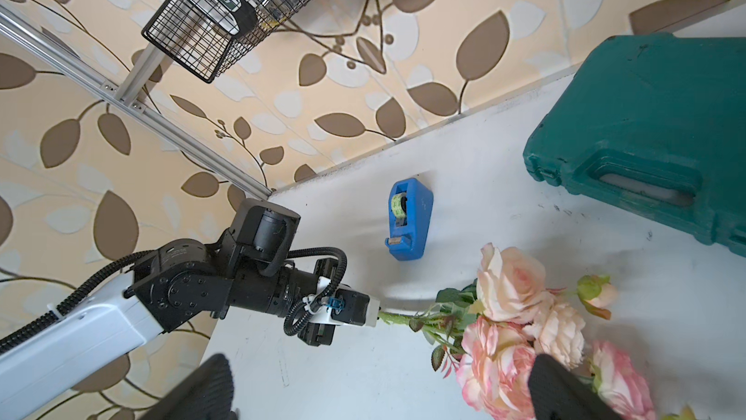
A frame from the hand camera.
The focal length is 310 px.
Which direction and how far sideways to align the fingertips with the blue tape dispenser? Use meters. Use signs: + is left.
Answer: -0.050
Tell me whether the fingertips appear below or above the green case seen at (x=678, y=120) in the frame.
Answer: below
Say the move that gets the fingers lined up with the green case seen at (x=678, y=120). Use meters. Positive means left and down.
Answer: -0.279, -0.018
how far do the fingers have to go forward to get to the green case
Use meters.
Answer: 0.227
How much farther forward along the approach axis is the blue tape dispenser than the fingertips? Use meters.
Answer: 0.369
